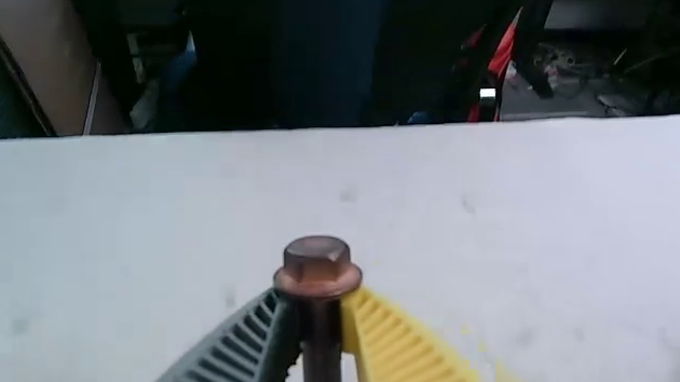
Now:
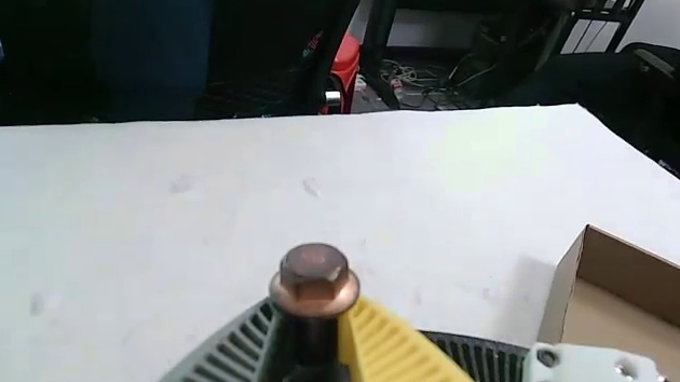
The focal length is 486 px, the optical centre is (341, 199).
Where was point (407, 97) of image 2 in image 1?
[562, 86]
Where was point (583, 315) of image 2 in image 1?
out of view
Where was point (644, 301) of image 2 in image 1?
out of view
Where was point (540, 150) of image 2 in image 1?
out of view
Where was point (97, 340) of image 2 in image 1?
hidden
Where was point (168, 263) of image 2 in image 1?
hidden
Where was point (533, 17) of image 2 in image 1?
out of view
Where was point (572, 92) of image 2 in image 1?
out of view
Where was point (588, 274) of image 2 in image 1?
out of view
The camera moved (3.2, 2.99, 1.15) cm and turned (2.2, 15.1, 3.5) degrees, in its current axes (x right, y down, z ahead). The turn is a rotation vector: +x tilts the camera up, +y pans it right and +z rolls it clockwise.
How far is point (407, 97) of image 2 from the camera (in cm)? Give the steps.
Same point in image 1: (562, 86)
Lens distortion: small
With the camera's turn undone = (562, 86) rotated by (-2.2, -15.1, -3.5) degrees = (414, 105)
Disparity in y = 105 − 97 = 8 px, too small to triangulate
Depth by eye ≈ 217.0 cm
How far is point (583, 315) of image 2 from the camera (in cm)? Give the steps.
Same point in image 1: out of view, so can't triangulate
Depth by eye ≈ 45.4 cm
